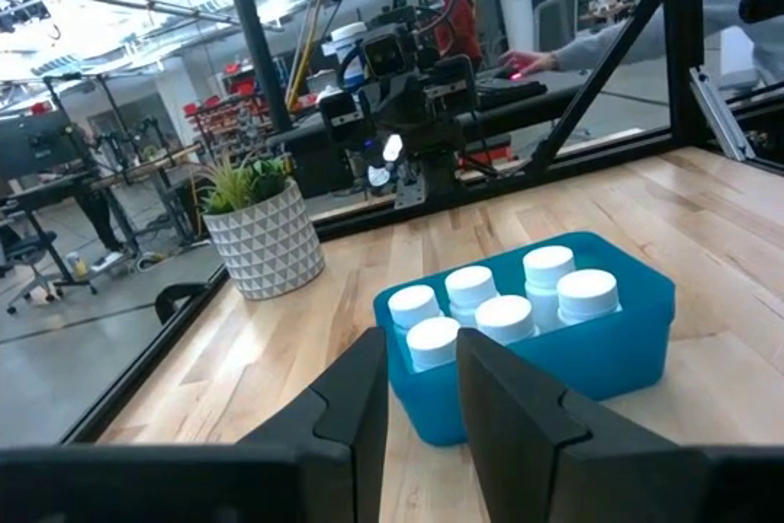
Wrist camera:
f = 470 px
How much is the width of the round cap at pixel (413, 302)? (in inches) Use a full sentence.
The physical width of the round cap at pixel (413, 302) comes out to 1.1 inches.
